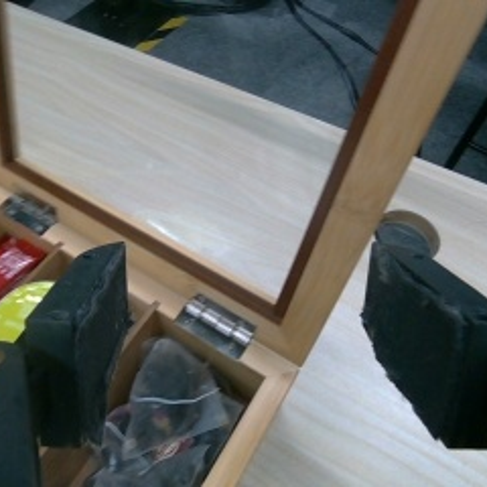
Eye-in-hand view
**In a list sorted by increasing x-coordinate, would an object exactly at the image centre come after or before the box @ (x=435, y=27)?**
Before

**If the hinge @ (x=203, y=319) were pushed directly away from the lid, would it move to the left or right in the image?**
Right

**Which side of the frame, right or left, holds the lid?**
Left

